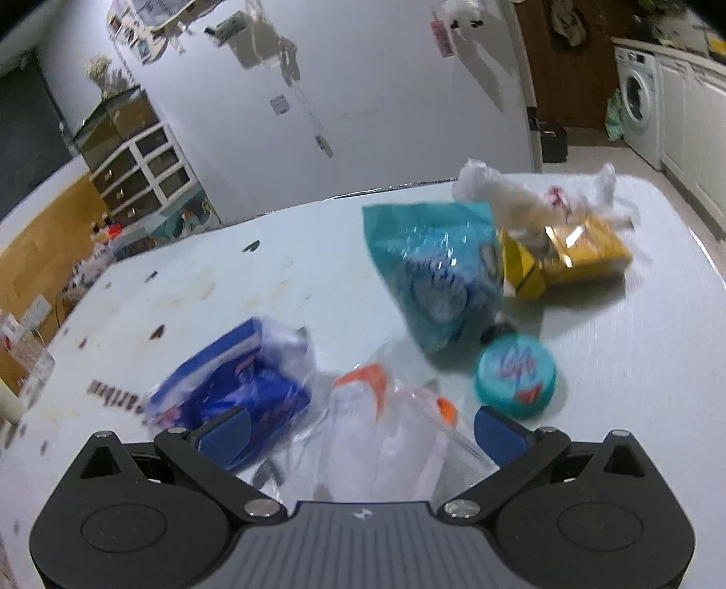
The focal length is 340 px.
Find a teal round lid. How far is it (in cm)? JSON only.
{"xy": [515, 377], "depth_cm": 17.0}
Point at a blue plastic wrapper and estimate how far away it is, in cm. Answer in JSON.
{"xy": [437, 256], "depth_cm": 18.2}
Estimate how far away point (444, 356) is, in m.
0.218
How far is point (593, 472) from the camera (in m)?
0.065
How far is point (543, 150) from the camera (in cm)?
178.2
